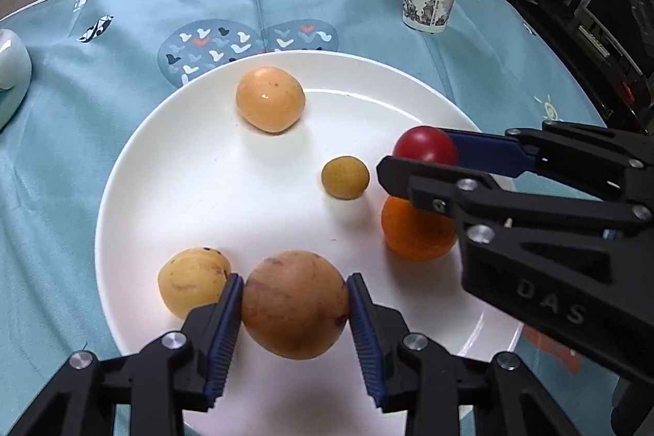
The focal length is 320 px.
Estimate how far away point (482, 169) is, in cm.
12.7
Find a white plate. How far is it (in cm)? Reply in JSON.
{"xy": [196, 178], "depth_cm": 19.0}
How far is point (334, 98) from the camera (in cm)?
22.0
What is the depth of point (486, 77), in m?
0.268
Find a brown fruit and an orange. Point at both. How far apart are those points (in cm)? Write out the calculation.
Brown fruit: at (294, 300), depth ≈ 9.9 cm
Orange: at (416, 234), depth ≈ 15.3 cm
Gap across the image ≈ 6.3 cm
Depth gap = 15.3 - 9.9 = 5.4 cm
Distance = √(gap across the image² + depth gap²) = √(6.3² + 5.4²) = 8.3 cm
